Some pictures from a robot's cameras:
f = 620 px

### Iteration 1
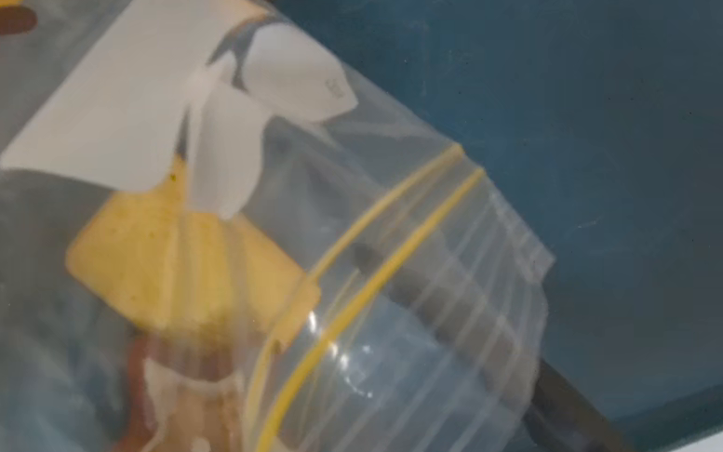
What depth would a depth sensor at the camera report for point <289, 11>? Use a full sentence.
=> From the look of it, point <289, 11> is 16.3 cm from the camera.
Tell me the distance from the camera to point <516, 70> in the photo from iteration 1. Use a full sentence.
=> In camera coordinates, point <516, 70> in the photo from iteration 1 has a depth of 20.2 cm.

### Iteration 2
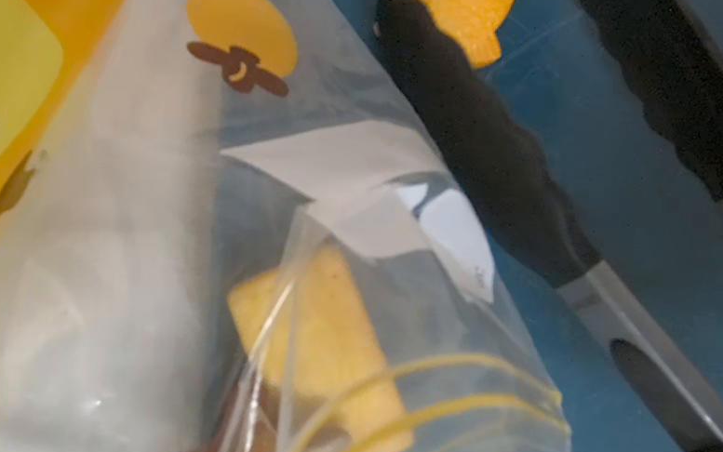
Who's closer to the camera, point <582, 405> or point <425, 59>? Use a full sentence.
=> Comparing how far point <582, 405> and point <425, 59> are from the camera, the nearer is point <425, 59>.
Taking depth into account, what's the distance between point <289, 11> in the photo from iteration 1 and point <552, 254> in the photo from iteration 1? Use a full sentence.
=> The distance from point <289, 11> in the photo from iteration 1 to point <552, 254> in the photo from iteration 1 is 11.0 cm.
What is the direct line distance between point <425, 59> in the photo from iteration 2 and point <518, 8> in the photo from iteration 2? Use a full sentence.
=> The actual distance between point <425, 59> in the photo from iteration 2 and point <518, 8> in the photo from iteration 2 is close to 6.3 cm.
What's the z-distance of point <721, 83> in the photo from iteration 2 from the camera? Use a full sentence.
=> The range from the camera to point <721, 83> in the photo from iteration 2 is 19.2 cm.
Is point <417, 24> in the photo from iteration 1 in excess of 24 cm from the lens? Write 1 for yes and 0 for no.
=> 0
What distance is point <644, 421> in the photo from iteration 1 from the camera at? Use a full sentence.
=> Point <644, 421> in the photo from iteration 1 has a depth from the camera of 23.2 cm.
